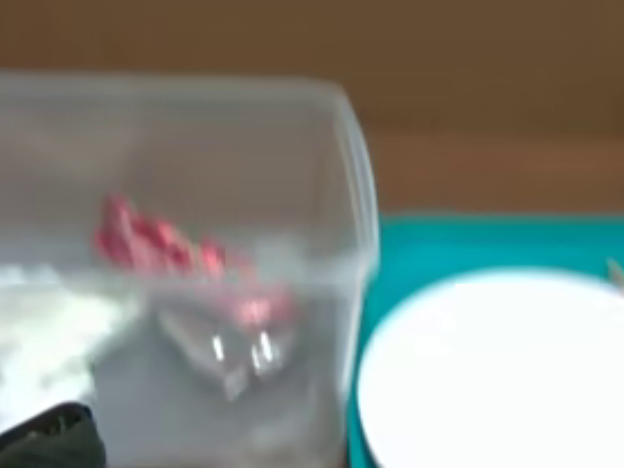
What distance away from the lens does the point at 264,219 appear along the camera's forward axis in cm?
45.0

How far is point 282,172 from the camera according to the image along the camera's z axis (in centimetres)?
43.2

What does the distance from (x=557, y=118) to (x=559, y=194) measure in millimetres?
119

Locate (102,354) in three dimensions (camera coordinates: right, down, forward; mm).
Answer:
(-70, 41, 277)

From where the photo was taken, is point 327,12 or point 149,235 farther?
point 327,12

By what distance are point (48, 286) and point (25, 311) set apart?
14 millimetres

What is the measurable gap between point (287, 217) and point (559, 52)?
301mm

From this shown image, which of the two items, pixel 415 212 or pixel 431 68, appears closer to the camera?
pixel 415 212

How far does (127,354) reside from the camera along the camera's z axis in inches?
10.88

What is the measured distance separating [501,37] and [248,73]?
0.21 meters

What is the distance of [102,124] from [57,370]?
176mm

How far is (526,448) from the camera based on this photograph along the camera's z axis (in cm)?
31.5

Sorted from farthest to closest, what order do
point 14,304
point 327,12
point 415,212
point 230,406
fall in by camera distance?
point 327,12, point 415,212, point 230,406, point 14,304

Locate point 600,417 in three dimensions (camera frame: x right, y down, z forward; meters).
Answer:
(0.134, 0.086, 0.328)

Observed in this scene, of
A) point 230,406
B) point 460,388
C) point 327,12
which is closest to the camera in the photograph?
point 230,406

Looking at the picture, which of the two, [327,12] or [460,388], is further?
[327,12]

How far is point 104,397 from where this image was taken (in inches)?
11.32

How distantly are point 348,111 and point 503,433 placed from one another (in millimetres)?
178

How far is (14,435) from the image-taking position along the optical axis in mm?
90

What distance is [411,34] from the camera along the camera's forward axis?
58.7cm

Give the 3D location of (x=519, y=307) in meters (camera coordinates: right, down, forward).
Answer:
(0.113, 0.040, 0.389)

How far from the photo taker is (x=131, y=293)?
262 mm

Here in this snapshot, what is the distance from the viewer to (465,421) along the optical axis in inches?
12.93
